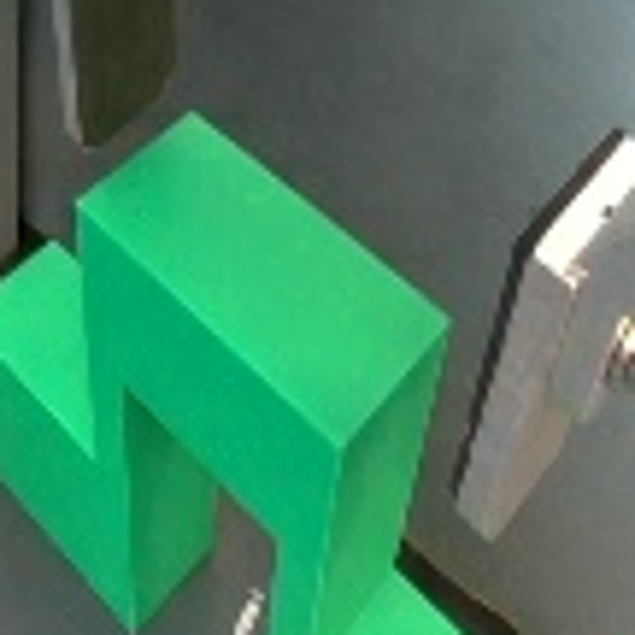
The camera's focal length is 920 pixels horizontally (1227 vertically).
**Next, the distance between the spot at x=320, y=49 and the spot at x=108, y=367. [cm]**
11.3 cm

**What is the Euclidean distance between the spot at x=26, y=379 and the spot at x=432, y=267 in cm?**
10.7 cm

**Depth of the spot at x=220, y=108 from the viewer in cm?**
27.6 cm

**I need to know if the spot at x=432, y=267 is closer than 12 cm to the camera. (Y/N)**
N

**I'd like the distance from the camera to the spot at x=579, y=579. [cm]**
22.9 cm

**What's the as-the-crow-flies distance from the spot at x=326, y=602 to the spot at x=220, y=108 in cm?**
14.2 cm

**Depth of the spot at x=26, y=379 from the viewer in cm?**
21.2 cm

